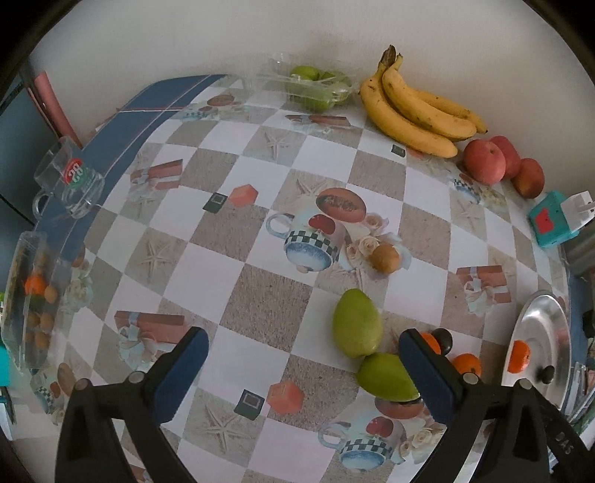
- depth reading for pixel (409,411): 0.157 m.
- camera range gap pixel (285,155) over pixel (417,284): 0.048 m.
- pixel (245,268) distance from viewpoint: 0.201 m.
- pixel (299,375) camera range: 0.170 m.
